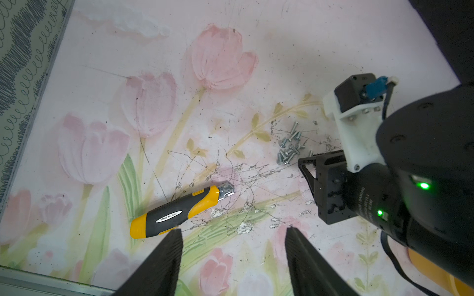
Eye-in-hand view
**Along the gripper's pointing direction, would the yellow-black utility knife at (168, 216) lie beyond a 20 cm advance?
Options: Yes | No**
No

**Estimate the left/right move needed to align the gripper with the yellow-black utility knife at (168, 216).
Options: left 9.5 cm | right 9.5 cm**
left 9.5 cm

